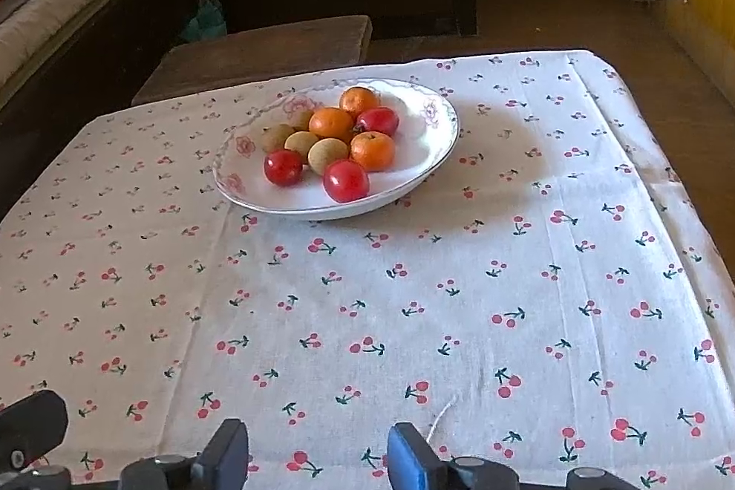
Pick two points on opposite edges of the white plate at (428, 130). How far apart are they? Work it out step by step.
True size ≈ 18.3 cm
Edges: (217, 186), (457, 116)
Size in the image = √((457 - 217)² + (186 - 116)²) = 250 px
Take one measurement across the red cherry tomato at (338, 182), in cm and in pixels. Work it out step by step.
True size ≈ 3.1 cm
Edges: (323, 186), (367, 175)
Size in the image = √((367 - 323)² + (186 - 175)²) = 45 px
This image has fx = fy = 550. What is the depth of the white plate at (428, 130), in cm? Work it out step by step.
Depth = focal length · true size / size in the image = 550 · 18.3 / 250 = 40.3 cm
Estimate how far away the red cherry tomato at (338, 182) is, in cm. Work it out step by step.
Depth = focal length · true size / size in the image = 550 · 3.1 / 45 = 37.9 cm
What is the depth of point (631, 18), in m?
1.024
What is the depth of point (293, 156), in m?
0.403
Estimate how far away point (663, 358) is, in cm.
25.1
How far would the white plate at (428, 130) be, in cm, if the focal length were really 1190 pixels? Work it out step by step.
Depth = focal length · true size / size in the image = 1190 · 18.3 / 250 = 87.1 cm
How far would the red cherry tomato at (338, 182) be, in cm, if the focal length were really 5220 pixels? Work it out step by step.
Depth = focal length · true size / size in the image = 5220 · 3.1 / 45 = 359.6 cm
